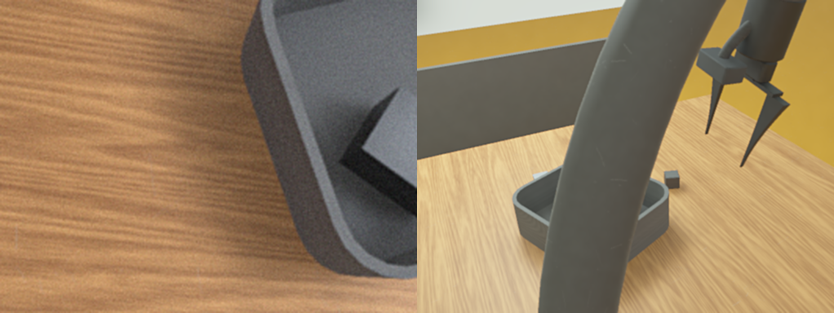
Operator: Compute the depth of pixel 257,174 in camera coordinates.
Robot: Around 32.2 centimeters.
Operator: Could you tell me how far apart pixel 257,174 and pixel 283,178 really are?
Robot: Around 1.9 centimeters.
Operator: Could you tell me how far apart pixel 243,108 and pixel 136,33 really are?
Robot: Around 9.1 centimeters.
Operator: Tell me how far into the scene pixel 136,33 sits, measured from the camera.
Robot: Around 33.7 centimeters.
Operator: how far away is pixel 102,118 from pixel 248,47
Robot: Around 10.9 centimeters.
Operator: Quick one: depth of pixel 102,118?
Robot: Around 32.0 centimeters.
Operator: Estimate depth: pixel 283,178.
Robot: Around 31.3 centimeters.
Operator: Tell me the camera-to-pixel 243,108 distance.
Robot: Around 33.3 centimeters.
